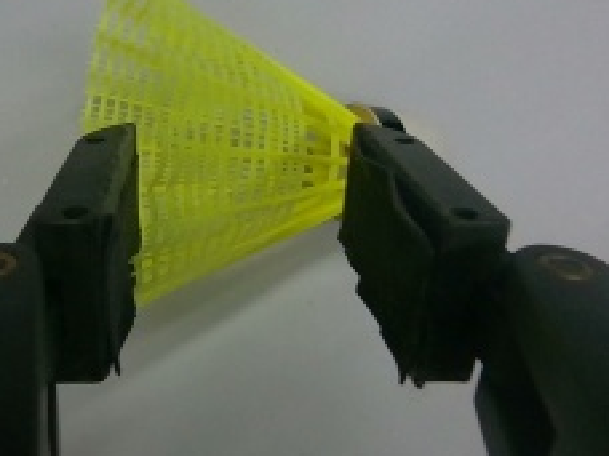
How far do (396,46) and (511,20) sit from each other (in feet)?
0.113

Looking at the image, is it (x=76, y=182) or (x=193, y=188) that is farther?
(x=193, y=188)

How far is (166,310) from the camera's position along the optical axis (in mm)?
137

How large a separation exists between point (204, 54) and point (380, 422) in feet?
0.318

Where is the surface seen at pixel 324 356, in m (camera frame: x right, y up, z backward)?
(0.004, -0.031, -0.146)

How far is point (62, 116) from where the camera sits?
0.134 metres

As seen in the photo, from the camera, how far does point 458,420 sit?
15.3cm

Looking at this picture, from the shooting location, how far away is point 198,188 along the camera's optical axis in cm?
11.6

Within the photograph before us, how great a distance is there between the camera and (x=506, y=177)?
16.3cm

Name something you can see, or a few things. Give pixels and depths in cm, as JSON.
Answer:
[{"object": "yellow shuttlecock", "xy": [225, 166], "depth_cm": 11.8}]

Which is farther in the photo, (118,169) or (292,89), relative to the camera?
(292,89)

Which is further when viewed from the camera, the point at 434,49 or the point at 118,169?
the point at 434,49

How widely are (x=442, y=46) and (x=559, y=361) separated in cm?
11.3

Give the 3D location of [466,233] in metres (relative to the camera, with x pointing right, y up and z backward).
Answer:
(0.020, -0.001, -0.080)

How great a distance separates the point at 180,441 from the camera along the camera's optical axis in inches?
5.33

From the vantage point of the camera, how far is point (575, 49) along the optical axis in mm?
172

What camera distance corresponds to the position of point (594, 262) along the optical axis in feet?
0.275
